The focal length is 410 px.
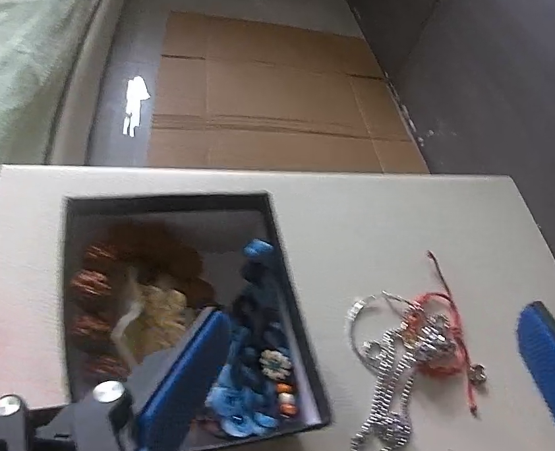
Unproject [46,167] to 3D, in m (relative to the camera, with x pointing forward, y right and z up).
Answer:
(0.246, -0.163, 0.035)

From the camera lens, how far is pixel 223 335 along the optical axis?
0.348 ft

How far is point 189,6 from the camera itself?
3.883ft

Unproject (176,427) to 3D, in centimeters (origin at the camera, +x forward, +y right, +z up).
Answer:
(7.8, -2.4, -4.3)

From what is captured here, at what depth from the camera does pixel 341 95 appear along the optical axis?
1107 mm

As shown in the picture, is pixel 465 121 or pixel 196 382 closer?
pixel 196 382

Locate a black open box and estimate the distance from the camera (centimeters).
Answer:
(303, 357), 17.1 centimeters

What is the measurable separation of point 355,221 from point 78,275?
192mm

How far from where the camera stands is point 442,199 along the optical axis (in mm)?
319

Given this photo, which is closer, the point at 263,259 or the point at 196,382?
the point at 196,382

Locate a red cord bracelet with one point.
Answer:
[464, 338]

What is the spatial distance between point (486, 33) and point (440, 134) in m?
0.29

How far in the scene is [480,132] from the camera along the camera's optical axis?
2.693 ft

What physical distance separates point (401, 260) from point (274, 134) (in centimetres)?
73.1

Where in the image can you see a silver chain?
(385, 393)

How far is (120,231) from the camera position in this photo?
192 millimetres

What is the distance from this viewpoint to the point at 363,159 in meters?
0.98

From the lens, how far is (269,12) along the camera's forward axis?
126.5cm

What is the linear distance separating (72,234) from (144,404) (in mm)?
128

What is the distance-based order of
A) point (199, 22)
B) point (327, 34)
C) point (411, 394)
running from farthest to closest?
point (327, 34), point (199, 22), point (411, 394)
